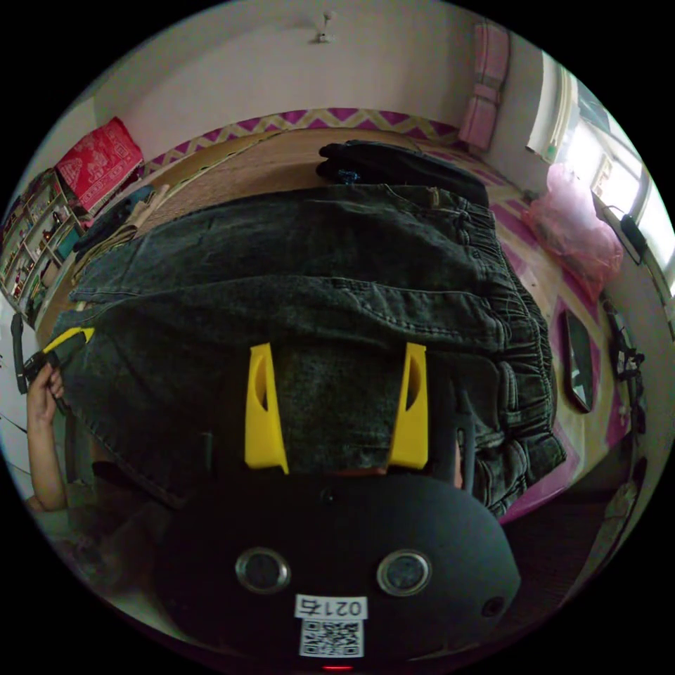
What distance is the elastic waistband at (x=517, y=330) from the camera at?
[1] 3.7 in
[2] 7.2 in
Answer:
2
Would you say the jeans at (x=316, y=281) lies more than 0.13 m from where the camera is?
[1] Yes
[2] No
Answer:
1
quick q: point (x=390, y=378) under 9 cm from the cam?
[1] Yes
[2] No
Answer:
2
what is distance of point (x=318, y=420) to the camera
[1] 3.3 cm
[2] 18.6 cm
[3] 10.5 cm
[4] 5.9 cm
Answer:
2
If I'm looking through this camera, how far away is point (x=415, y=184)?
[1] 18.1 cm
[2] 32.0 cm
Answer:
2
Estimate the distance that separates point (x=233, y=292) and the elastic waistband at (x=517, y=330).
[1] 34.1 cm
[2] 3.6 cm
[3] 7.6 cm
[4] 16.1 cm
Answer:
1
